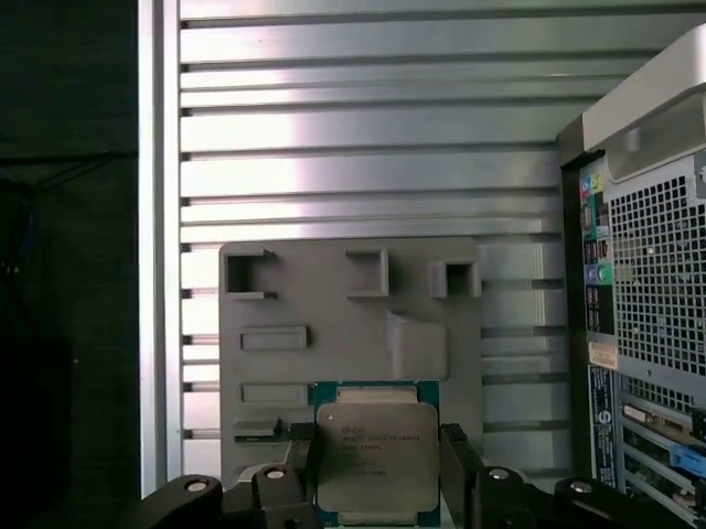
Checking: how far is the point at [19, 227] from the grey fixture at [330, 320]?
roughly 1177mm

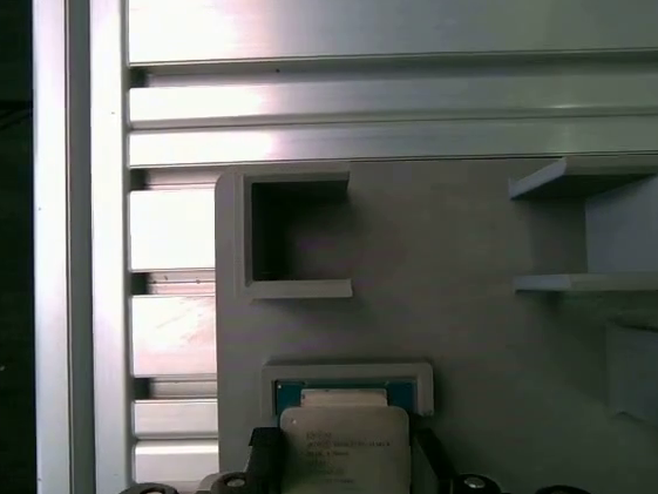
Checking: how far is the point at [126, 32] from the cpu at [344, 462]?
roughly 180mm

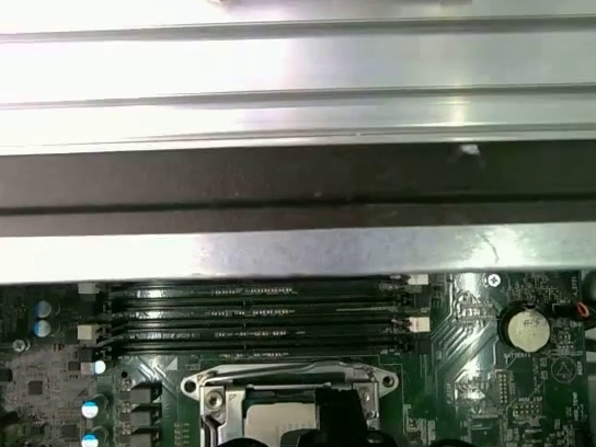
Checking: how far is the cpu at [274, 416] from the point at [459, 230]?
roughly 164mm

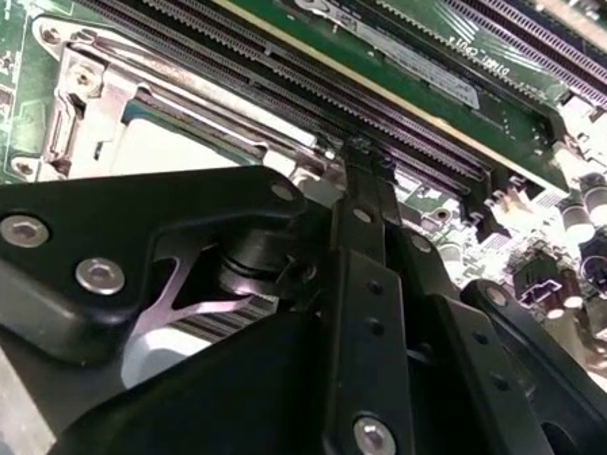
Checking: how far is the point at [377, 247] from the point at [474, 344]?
roughly 29mm

